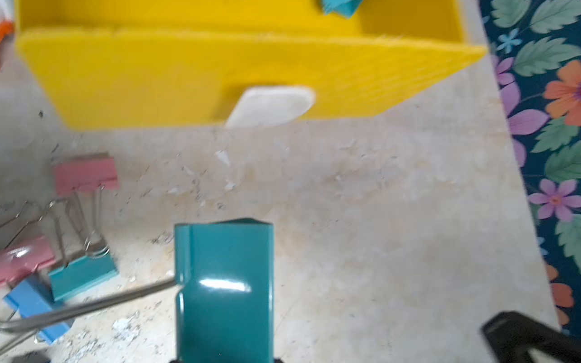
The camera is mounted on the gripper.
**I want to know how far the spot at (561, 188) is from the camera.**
540 mm.

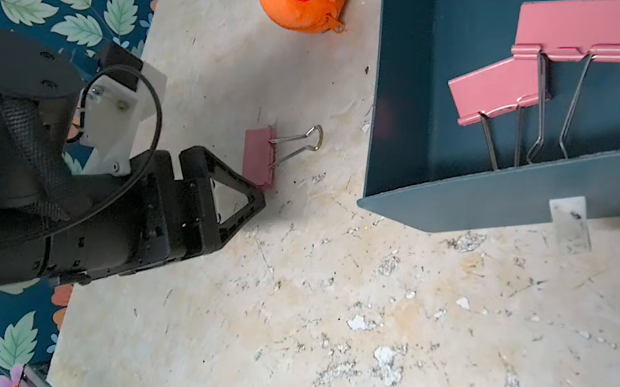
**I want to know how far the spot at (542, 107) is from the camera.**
237 mm.

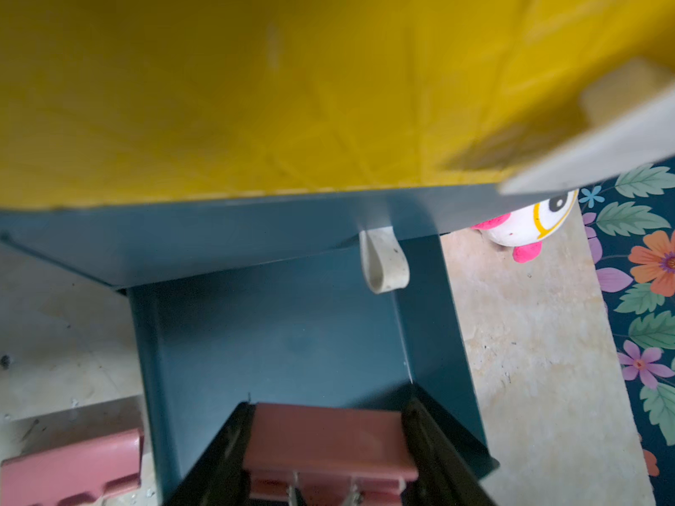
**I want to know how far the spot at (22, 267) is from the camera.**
148 mm.

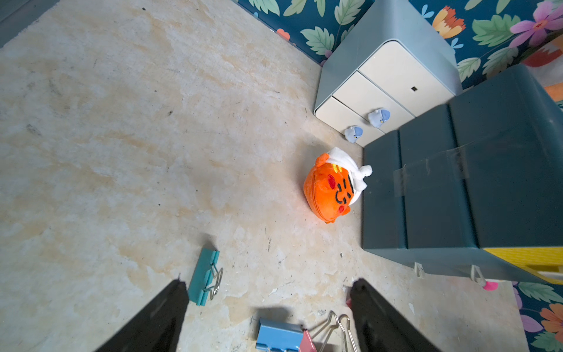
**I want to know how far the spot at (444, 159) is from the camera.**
269 mm.

